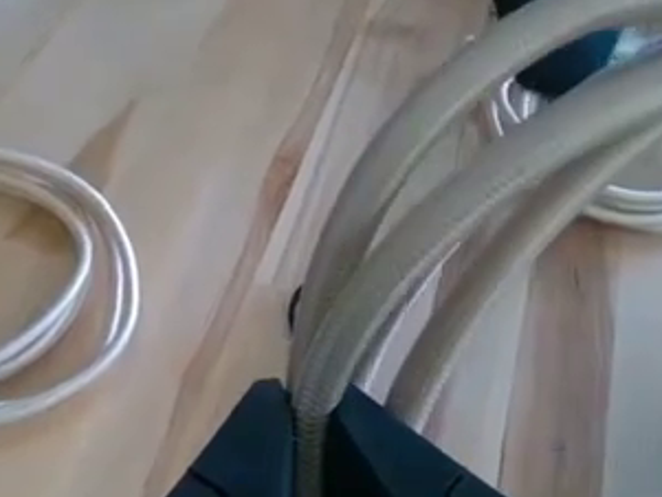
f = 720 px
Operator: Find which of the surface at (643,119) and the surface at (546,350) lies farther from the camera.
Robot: The surface at (546,350)
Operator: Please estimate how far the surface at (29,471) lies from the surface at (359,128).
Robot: Approx. 26.1 centimeters
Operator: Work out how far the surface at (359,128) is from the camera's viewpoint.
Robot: Approx. 42.8 centimeters
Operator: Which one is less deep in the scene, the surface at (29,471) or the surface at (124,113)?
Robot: The surface at (29,471)
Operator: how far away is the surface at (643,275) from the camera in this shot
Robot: Approx. 39.3 centimeters
